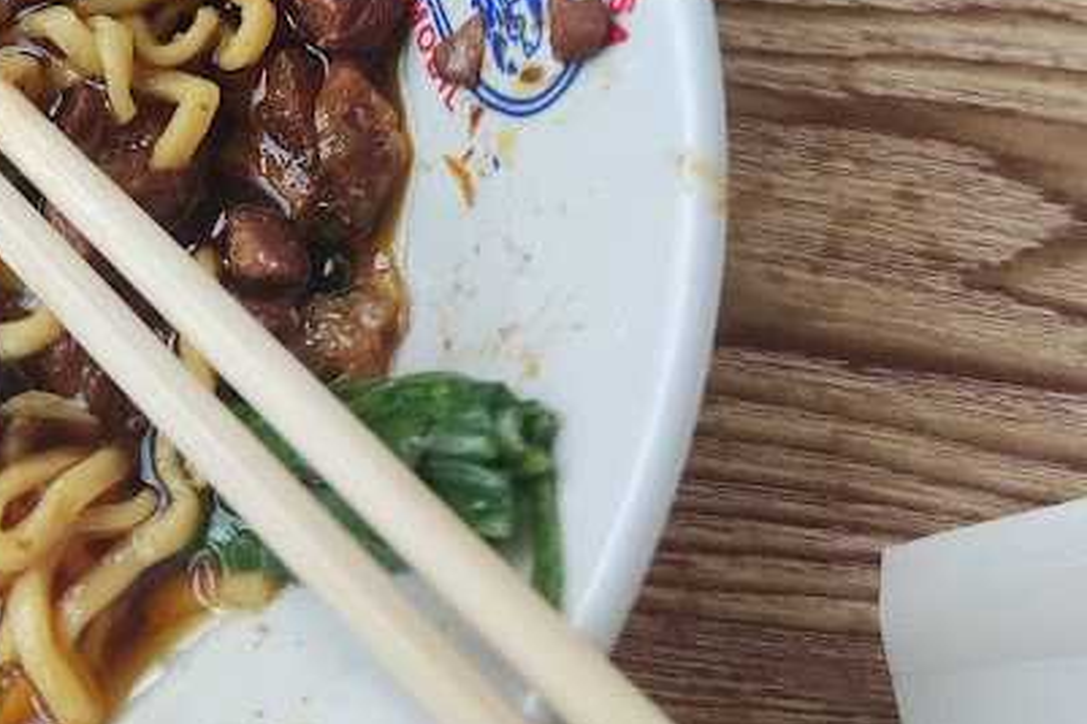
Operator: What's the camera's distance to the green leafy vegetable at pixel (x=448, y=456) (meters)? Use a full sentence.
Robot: Seen from the camera, the green leafy vegetable at pixel (x=448, y=456) lies at a depth of 0.278 m.
